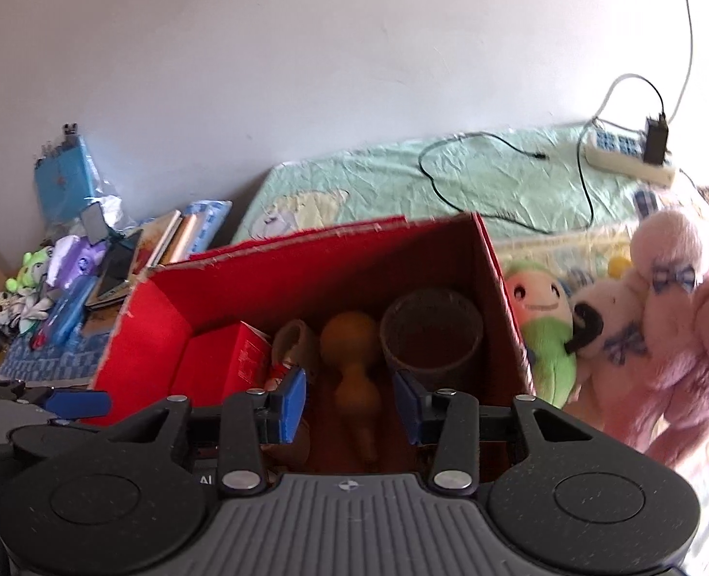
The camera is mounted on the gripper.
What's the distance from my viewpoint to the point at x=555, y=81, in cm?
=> 49.6
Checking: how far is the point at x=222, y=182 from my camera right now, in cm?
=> 71.0
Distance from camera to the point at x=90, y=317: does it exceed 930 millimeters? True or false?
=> False.
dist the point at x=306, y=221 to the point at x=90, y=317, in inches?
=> 16.3
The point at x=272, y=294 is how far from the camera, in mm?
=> 312
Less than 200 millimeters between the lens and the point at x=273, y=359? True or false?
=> False.
